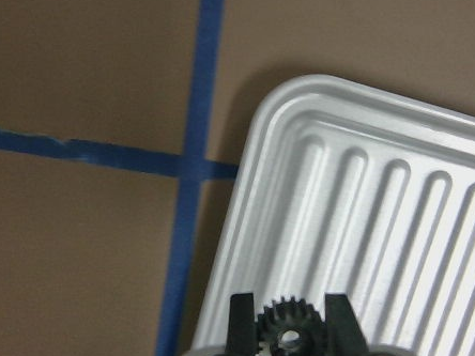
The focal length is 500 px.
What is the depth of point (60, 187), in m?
0.215
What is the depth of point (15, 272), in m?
0.220
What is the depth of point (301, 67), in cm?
21.5
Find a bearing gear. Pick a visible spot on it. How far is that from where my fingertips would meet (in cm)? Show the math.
Where the fingertips would meet: pixel (289, 325), depth ≈ 16.0 cm
Bearing gear: pixel (291, 330), depth ≈ 13.7 cm
Ahead = object depth - fingertip depth = 13.7 - 16.0 = -2.3 cm
Right of the fingertips ≈ -0.1 cm
Down from the fingertips ≈ -0.7 cm
Distance = √(ahead² + right² + down²) = √((-2.3)² + (-0.1)² + (-0.7)²) = 2.4 cm
